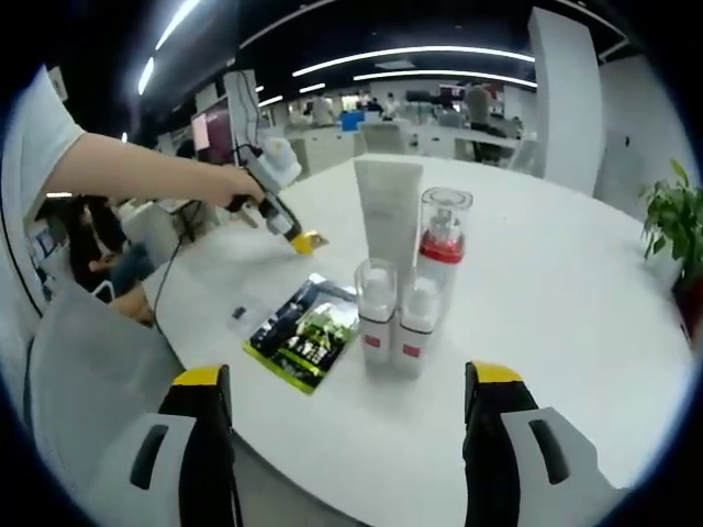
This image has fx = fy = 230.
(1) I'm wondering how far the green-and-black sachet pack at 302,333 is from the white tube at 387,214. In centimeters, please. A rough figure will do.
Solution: 18 centimeters
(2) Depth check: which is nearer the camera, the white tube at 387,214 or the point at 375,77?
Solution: The white tube at 387,214
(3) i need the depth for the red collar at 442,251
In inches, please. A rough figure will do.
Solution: 7 inches
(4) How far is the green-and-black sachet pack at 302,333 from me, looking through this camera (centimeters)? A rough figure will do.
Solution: 28 centimeters
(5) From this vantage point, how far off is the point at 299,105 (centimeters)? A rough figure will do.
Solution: 427 centimeters
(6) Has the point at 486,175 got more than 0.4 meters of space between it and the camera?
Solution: Yes
